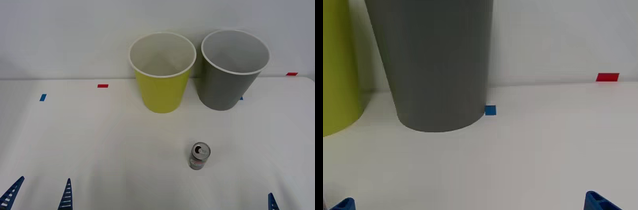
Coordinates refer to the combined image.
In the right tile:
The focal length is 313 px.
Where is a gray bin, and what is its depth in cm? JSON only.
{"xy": [436, 51], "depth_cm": 42.4}
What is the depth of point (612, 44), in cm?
61.2
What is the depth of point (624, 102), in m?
0.558
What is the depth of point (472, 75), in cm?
46.9
